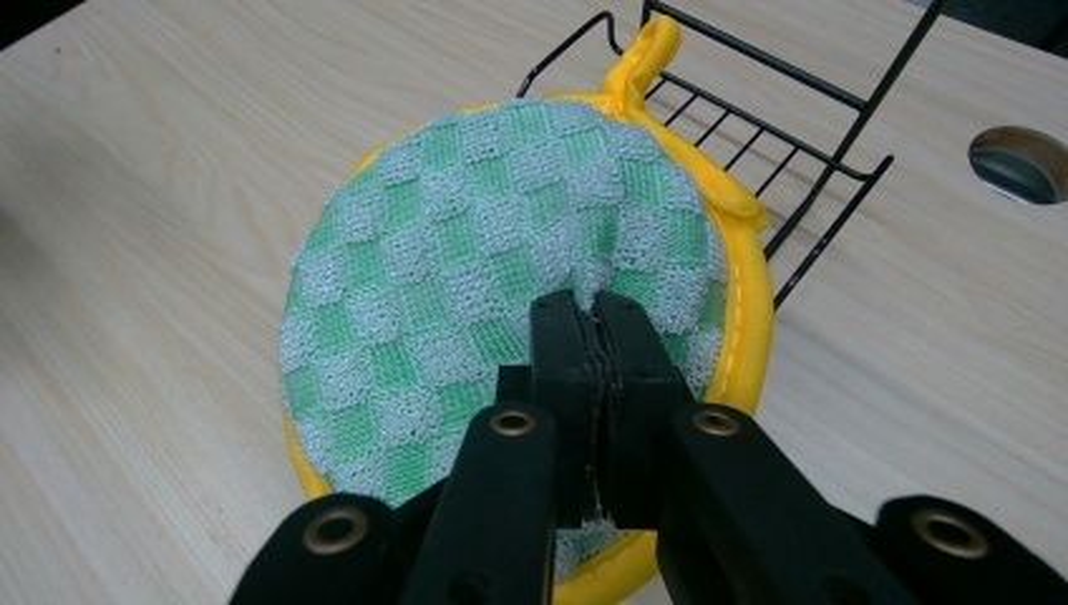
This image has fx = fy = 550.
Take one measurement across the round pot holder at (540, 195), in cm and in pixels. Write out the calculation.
Real size ≈ 13.1 cm
Opposite edges: (281, 326), (757, 201)
Size in pixels = √((757 - 281)² + (326 - 201)²) = 492 px
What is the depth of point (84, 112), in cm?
33.8
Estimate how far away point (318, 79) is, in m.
0.333
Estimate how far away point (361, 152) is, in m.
0.303
